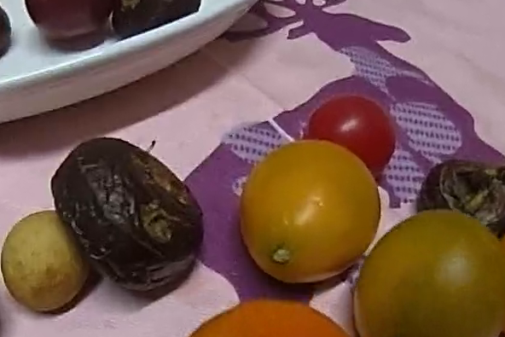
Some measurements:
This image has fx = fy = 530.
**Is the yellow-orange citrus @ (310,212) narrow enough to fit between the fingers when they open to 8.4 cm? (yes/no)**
yes

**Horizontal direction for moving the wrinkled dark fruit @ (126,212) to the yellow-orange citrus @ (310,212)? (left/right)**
right

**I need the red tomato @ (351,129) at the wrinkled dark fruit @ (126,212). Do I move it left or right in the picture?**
left

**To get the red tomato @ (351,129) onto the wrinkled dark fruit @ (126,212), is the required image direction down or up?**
down

